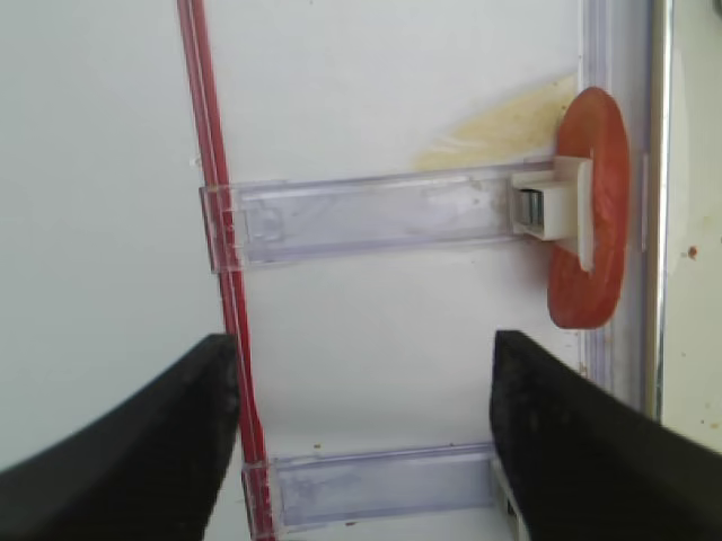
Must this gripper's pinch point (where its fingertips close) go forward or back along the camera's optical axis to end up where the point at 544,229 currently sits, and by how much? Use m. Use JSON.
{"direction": "forward", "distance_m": 0.085}

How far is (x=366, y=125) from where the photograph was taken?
23.9 centimetres

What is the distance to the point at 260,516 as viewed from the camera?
280 mm

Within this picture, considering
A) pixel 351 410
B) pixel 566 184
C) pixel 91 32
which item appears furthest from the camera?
pixel 351 410

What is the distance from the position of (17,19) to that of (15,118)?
0.133ft

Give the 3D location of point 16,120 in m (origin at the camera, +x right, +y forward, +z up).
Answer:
(-0.148, 0.238, 0.053)

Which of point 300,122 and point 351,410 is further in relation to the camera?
point 351,410

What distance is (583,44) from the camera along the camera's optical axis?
0.23 metres

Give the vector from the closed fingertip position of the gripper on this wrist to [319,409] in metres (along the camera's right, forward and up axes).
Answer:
(-0.022, 0.147, -0.052)

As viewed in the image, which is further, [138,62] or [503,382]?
[138,62]

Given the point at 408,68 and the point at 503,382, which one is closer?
the point at 503,382

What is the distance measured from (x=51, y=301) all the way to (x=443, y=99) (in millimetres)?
199

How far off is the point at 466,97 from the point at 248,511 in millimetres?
225

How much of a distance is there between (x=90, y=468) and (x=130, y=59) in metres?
0.20

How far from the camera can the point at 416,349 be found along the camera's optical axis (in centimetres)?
26.1

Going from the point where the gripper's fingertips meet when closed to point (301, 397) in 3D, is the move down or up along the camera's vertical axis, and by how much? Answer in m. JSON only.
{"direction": "down", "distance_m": 0.046}

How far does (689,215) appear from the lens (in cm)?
24.7

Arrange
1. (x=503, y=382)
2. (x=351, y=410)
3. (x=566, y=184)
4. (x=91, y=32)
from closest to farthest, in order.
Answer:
1. (x=503, y=382)
2. (x=566, y=184)
3. (x=91, y=32)
4. (x=351, y=410)

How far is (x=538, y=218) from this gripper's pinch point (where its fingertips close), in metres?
0.12

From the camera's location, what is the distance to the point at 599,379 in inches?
10.41

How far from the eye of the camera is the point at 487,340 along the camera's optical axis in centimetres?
26.0

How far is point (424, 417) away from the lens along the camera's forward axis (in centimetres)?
26.9

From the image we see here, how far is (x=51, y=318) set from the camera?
0.846 ft

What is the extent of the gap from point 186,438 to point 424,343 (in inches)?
7.14

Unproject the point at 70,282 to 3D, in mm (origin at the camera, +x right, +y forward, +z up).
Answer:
(-133, 254, -17)

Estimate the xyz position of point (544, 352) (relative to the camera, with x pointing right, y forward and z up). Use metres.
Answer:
(0.035, 0.106, -0.021)

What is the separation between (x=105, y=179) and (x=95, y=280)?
0.153 feet
